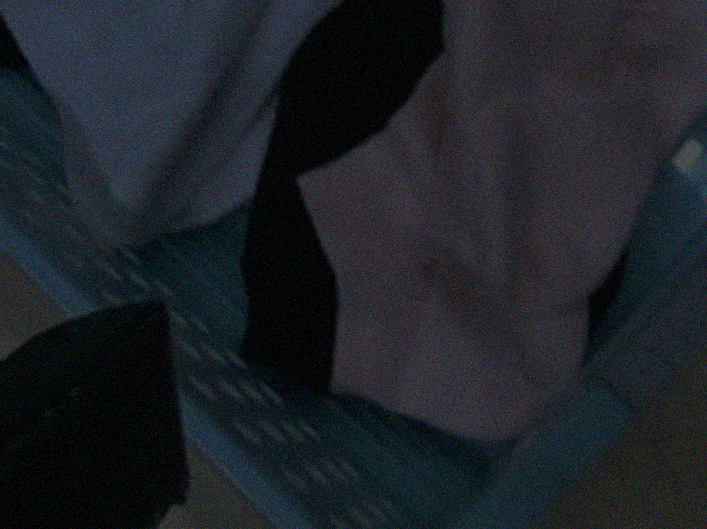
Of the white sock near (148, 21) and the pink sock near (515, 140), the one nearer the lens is the pink sock.
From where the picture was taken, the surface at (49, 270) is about 7.9 in away.
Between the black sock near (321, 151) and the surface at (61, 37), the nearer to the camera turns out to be the black sock near (321, 151).
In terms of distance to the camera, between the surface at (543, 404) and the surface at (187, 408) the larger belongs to the surface at (543, 404).
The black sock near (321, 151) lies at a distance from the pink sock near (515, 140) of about 2.2 in.
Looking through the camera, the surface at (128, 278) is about 9.5 in away.
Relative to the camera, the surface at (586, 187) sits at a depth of 9.0 in.
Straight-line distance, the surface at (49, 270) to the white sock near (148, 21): 4.0 in.
